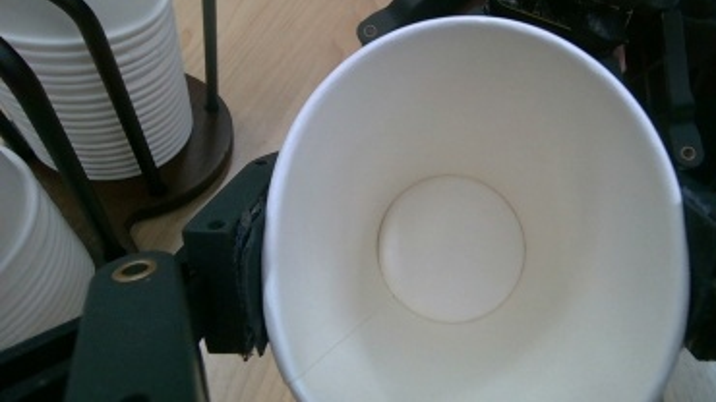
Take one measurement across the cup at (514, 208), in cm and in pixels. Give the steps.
Real span ≈ 7.1 cm
Endpoints: (268, 208), (680, 208)
Span in the image = 680 − 268 = 412 px
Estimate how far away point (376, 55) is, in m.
0.080
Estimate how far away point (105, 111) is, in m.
0.178
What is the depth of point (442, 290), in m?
0.114
